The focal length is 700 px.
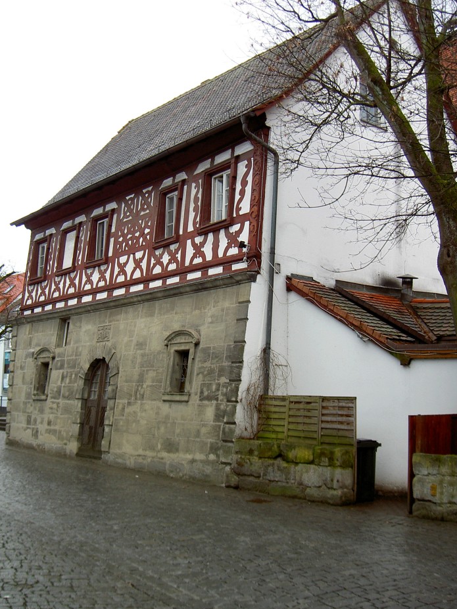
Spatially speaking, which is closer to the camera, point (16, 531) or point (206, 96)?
point (16, 531)

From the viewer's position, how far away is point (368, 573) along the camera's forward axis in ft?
20.2

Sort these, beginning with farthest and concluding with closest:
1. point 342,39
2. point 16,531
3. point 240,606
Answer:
point 342,39, point 16,531, point 240,606

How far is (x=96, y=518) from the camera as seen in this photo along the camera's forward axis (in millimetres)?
8615

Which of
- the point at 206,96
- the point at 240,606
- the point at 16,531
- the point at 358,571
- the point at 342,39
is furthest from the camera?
the point at 206,96

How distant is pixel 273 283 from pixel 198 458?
3440 millimetres

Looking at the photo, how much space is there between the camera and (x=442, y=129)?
30.0 ft

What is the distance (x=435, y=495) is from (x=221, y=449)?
435 centimetres

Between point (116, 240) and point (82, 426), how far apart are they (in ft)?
15.0

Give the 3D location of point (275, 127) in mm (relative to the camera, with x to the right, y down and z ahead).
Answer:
(872, -3306, 13007)

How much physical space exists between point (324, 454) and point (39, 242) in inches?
526

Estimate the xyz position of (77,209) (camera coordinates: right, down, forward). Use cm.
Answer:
(-408, -255, 1879)

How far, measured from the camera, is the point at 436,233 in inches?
605

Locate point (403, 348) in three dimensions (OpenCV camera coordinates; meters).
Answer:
(2.74, 0.69, 10.97)

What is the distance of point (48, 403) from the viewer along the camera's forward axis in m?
18.5

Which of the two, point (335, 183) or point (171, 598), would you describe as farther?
point (335, 183)

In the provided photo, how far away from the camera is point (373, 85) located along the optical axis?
9570 millimetres

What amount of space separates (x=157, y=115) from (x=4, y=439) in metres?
11.0

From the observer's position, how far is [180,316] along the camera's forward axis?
14.1 metres

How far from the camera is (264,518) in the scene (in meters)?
8.82

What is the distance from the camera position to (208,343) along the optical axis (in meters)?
13.1

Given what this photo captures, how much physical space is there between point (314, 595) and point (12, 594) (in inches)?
91.3

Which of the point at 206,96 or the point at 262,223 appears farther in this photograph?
the point at 206,96
